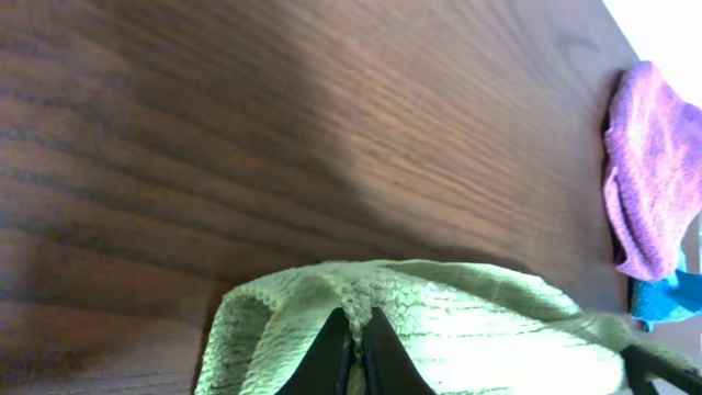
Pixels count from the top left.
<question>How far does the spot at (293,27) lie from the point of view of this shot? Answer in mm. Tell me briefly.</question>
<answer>About 141 millimetres.</answer>
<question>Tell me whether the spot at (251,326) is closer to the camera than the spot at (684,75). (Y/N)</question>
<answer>Y</answer>
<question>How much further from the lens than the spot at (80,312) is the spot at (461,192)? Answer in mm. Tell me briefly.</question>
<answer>About 112 millimetres.</answer>
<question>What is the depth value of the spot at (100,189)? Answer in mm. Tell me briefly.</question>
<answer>Roughly 100 millimetres.</answer>
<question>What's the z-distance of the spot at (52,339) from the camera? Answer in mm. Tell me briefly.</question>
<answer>Depth: 92 millimetres.</answer>
